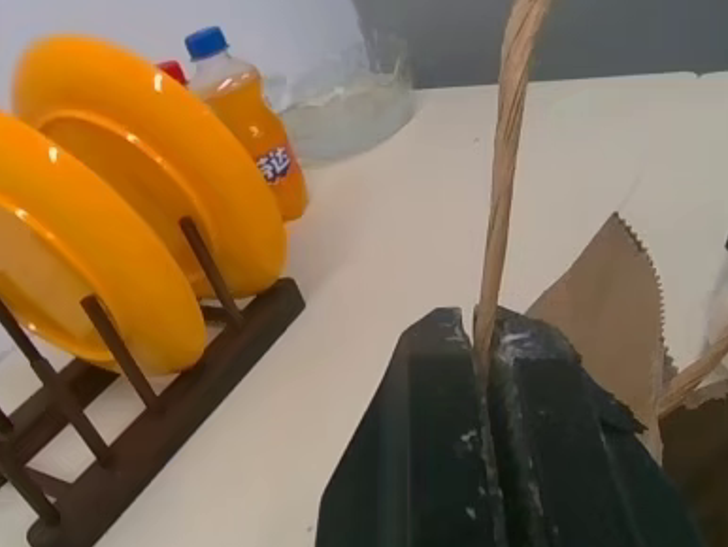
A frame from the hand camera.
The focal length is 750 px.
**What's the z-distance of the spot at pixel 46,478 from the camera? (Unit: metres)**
0.412

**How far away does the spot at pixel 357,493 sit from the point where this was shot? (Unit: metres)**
0.065

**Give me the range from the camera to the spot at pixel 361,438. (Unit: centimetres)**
7.3

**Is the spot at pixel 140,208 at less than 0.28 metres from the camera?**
Nope.

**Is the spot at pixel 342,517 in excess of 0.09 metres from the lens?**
Nope.

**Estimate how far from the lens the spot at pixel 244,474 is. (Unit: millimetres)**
373

